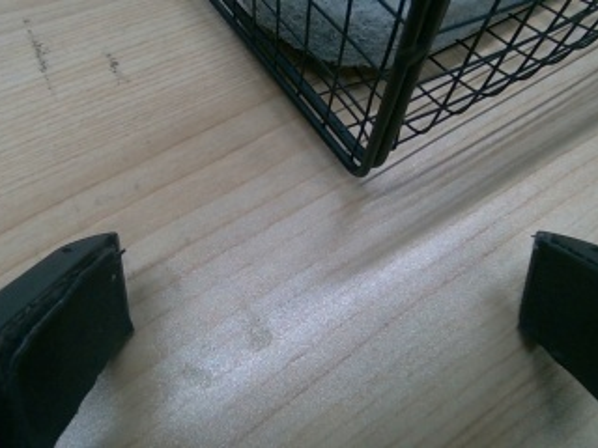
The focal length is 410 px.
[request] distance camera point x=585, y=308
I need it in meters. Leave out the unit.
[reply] 0.074
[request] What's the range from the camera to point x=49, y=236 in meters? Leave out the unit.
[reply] 0.105
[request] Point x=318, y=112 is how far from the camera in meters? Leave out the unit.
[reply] 0.119
